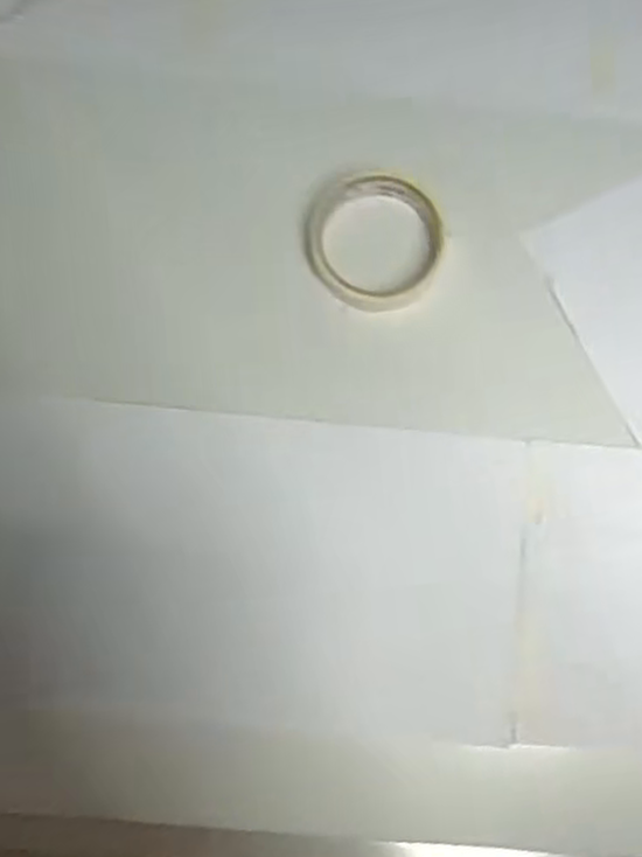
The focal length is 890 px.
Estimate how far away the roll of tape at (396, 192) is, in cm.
59.3
